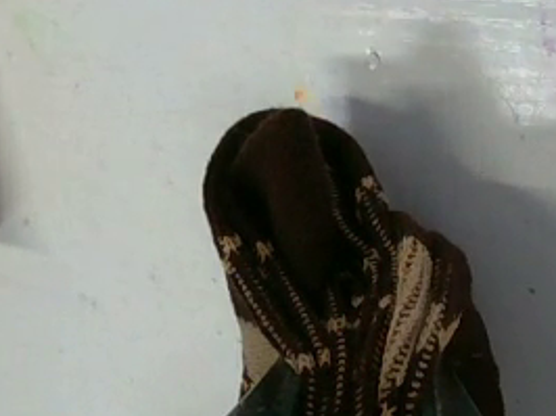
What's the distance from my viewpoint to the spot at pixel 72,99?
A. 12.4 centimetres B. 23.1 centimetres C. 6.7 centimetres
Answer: B
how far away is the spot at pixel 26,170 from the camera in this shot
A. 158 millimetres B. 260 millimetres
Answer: B
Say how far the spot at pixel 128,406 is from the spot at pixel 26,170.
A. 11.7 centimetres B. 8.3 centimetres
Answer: B
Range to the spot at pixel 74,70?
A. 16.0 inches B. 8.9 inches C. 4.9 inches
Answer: B
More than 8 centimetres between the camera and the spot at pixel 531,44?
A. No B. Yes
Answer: B
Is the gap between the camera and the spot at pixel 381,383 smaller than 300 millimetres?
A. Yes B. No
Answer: A
